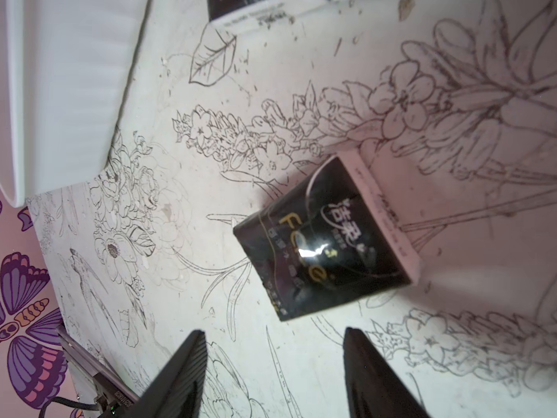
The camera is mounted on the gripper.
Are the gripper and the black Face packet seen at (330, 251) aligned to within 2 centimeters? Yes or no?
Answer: no
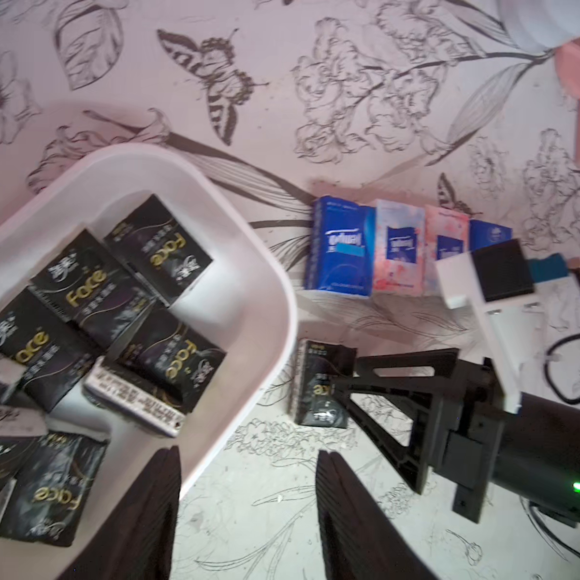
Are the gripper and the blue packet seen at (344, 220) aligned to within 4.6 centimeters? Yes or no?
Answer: no
